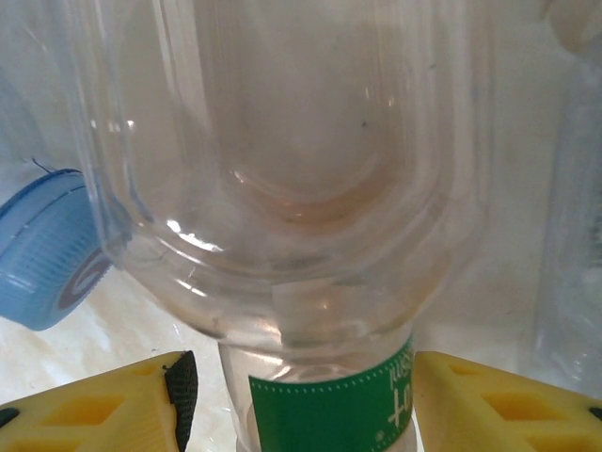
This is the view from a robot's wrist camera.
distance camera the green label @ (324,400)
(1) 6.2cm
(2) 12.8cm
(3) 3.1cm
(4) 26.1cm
1
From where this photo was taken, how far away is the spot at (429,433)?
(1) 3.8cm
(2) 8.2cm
2
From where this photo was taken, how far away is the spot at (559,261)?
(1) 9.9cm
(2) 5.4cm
1
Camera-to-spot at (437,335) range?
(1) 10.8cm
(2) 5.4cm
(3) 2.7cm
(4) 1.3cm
1
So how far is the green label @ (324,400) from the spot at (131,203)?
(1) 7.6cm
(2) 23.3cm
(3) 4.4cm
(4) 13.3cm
1
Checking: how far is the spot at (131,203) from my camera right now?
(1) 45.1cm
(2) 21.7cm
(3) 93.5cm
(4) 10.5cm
4
